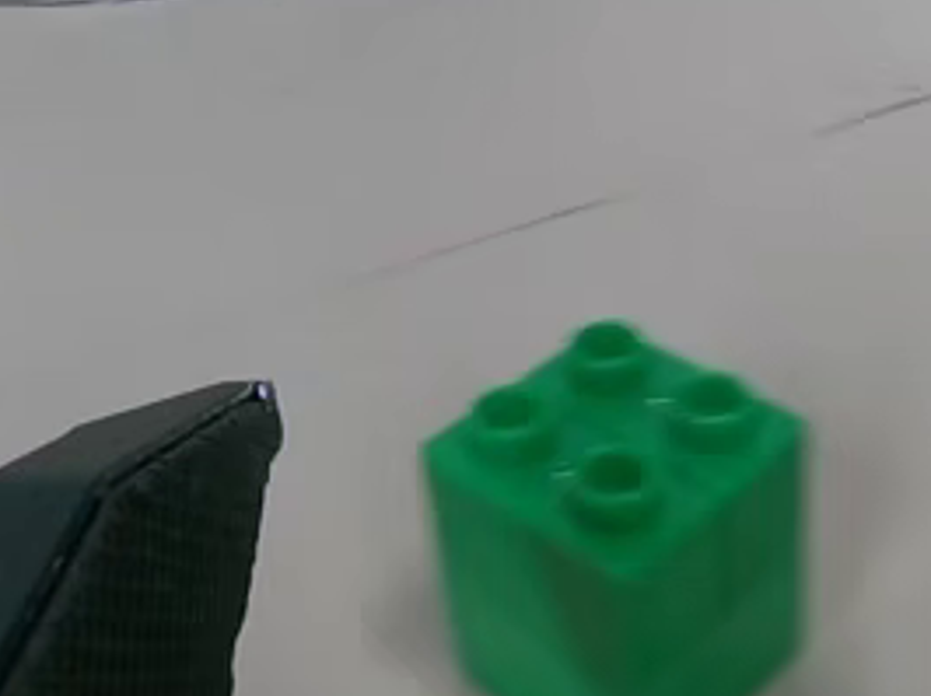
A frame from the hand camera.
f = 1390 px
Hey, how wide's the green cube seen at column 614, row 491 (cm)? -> 4.7cm
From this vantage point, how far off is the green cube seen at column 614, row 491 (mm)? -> 142mm
